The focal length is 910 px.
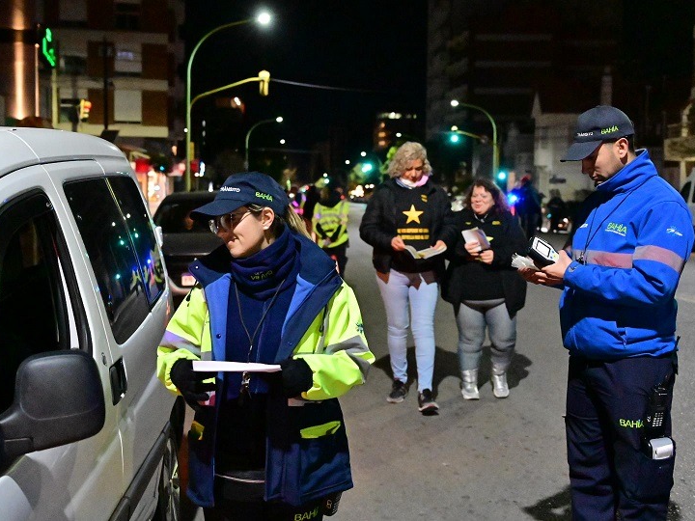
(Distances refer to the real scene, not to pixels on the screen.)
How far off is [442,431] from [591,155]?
3326mm

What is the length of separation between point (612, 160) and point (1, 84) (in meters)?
18.6

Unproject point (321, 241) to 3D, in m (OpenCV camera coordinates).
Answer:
(-0.38, -0.28, 13.63)

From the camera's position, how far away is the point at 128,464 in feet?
11.1

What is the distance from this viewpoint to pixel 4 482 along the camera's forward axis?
208 cm

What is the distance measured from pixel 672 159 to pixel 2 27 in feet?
129

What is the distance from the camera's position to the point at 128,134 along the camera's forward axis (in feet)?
185

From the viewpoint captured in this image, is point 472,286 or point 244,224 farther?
point 472,286

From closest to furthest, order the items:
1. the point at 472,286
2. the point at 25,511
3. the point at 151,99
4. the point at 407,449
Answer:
the point at 25,511, the point at 407,449, the point at 472,286, the point at 151,99

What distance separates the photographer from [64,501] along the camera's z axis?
2.50 meters

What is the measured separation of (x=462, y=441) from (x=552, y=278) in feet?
9.27

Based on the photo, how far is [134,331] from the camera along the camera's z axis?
12.3 feet

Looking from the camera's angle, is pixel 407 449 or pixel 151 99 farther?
pixel 151 99

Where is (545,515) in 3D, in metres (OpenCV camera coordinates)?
(1.10, 1.41, 5.06)

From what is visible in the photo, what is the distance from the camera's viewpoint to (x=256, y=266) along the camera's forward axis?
3094mm

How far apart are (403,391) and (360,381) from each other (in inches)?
182

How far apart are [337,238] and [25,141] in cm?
1072

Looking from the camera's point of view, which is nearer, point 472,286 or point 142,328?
point 142,328

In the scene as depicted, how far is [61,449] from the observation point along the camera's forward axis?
2521 millimetres

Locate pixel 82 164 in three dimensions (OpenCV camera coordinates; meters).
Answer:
(-1.04, -0.38, 3.59)

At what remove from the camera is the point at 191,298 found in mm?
3222

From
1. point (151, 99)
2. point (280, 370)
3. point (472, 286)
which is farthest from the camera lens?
point (151, 99)

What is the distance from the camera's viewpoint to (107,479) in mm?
3009
